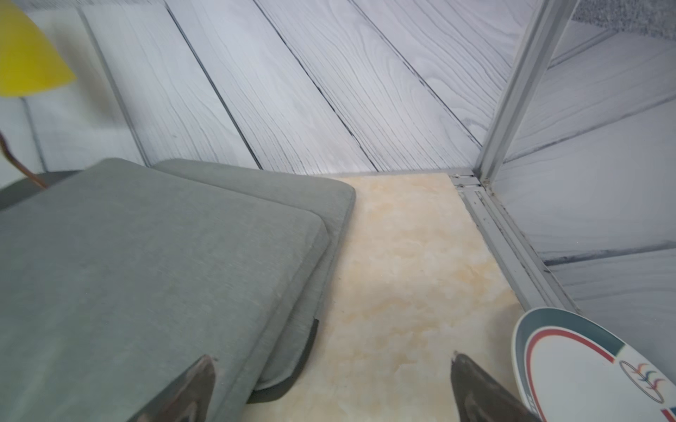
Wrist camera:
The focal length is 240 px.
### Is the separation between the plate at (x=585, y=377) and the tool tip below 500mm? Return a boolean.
True

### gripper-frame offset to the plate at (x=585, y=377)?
228mm to the right / 127mm down / 72mm forward

